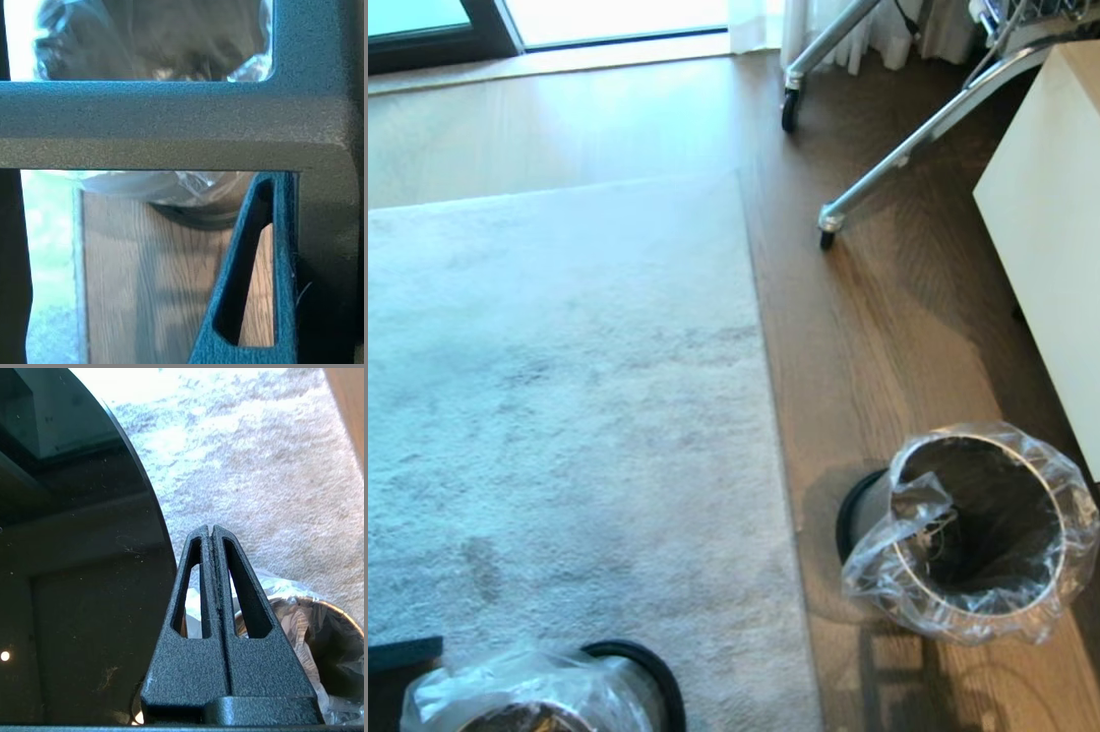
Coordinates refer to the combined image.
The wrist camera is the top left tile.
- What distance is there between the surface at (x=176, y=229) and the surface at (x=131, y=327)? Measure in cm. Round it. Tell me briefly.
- Around 13 centimeters.
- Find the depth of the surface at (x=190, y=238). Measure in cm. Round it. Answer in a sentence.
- Its depth is about 69 centimeters.
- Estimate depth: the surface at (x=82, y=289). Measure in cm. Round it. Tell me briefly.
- 71 centimeters, roughly.
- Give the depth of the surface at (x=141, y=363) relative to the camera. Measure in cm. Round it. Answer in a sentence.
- It's roughly 67 centimeters from the lens.
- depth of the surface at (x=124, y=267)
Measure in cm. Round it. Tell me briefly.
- 70 centimeters.
